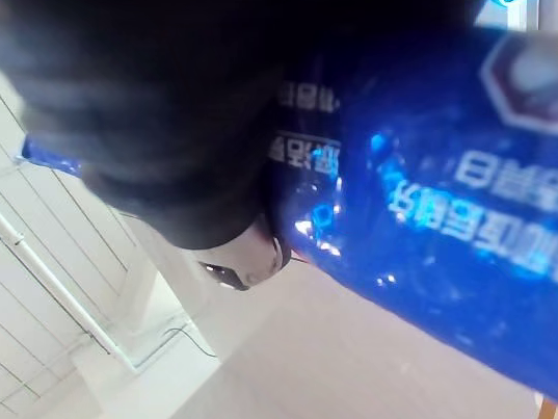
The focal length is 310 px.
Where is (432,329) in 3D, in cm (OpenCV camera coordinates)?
(3.5, 2.7, 6.8)

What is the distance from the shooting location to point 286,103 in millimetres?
77

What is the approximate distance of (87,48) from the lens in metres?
0.04

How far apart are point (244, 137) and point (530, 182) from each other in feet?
0.18

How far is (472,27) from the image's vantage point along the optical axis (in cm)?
5.6

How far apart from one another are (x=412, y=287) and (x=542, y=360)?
0.03 m

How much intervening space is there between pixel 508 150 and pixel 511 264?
0.02 metres

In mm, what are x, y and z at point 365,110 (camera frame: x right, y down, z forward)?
(17, -20, 64)

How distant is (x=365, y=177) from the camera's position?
67 mm

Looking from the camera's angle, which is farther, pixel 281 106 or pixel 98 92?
pixel 281 106

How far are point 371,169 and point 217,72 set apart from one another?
0.04 metres

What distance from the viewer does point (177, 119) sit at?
0.189 feet

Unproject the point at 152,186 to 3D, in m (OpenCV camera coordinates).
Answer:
(-0.027, -0.005, 0.068)

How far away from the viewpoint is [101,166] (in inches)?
2.60

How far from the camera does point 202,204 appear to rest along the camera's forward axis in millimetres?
73

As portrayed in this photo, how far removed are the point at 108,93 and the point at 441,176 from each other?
0.191ft

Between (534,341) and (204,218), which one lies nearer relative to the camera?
(534,341)

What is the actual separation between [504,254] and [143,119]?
0.219ft

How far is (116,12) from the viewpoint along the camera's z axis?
0.138 feet

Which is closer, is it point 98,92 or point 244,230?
point 98,92

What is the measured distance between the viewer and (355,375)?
69.6 centimetres
